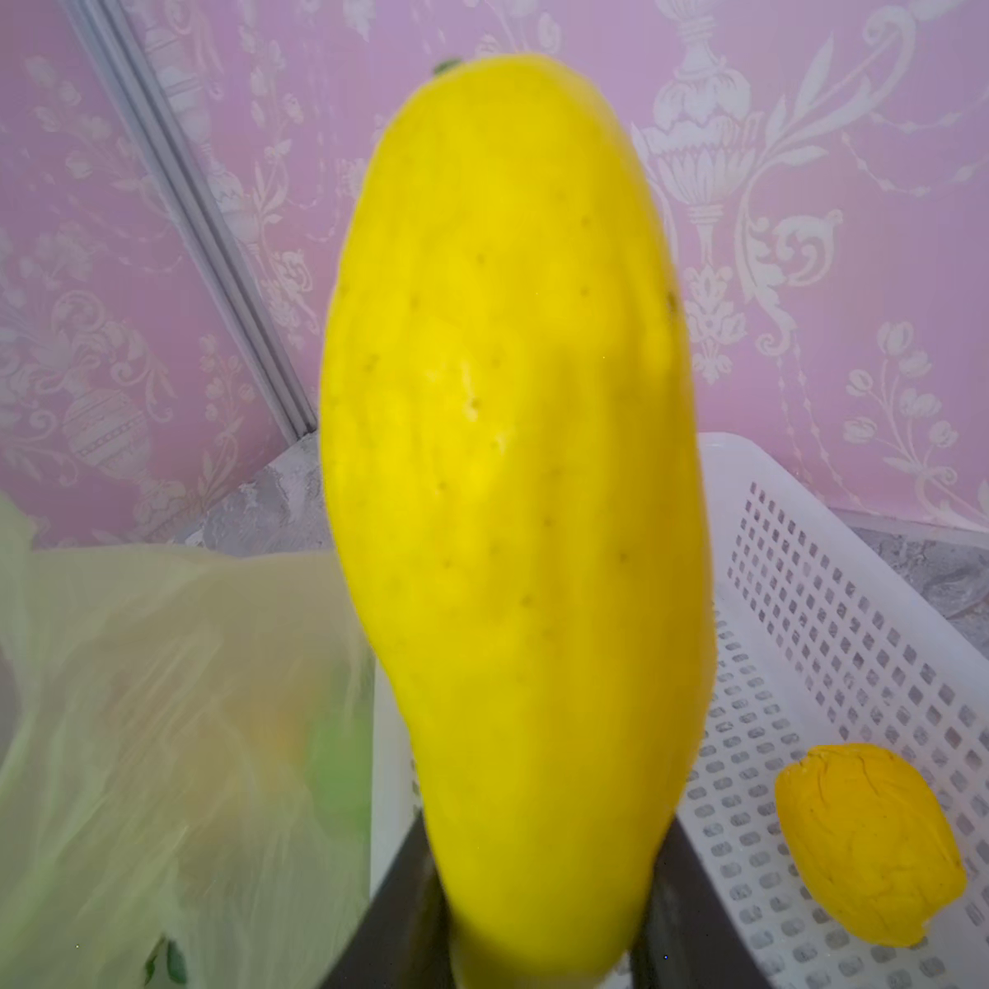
### Find the true width of the wrinkled yellow fruit at x=867, y=832.
Approx. 2.5 inches

### Range to the wrinkled yellow fruit at x=867, y=832?
Approx. 9.0 inches

### Calculate the distance from the wrinkled yellow fruit at x=867, y=832 to the long yellow fruit at x=510, y=461.
Approx. 10.4 inches

